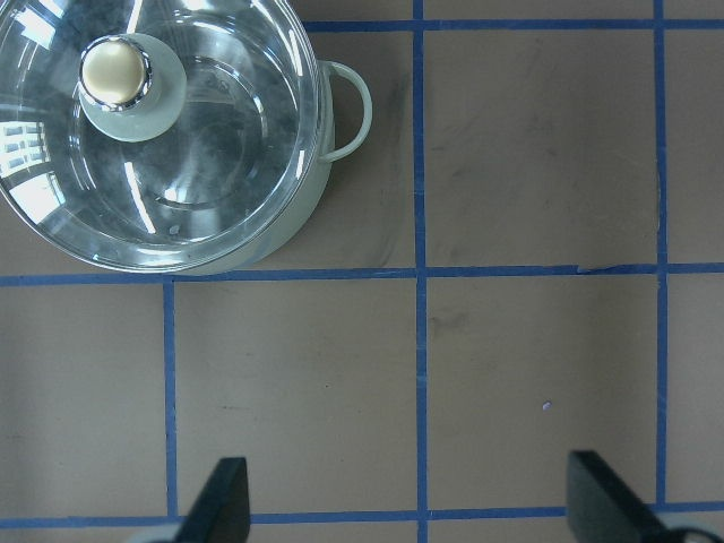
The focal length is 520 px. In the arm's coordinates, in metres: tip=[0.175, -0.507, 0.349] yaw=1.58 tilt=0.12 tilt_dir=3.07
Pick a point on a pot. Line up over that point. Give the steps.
Pot: at (166, 125)
Going straight down, the gripper lands at: (375, 342)
Error right in the image ≈ -0.137 m
Error up in the image ≈ 0.159 m
Image right, in the arm's axes = (cos(yaw), sin(yaw)) = (cos(1.58), sin(1.58)) = (-0.009, 1.000)
Image up, in the arm's axes = (-sin(yaw), cos(yaw)) = (-1.000, -0.009)
Move = error right × image right + error up × image up = -0.137 × (-0.009, 1.000) + 0.159 × (-1.000, -0.009) = (-0.158, -0.138) m
New position = tip + move = (0.175, -0.507) + (-0.158, -0.138) = (0.017, -0.645) m
Distance to move = √((-0.158)² + (-0.138)²) = 0.210 m
Already lined up (within 0.02 m)? 0.210 ≥ 0.02, so no
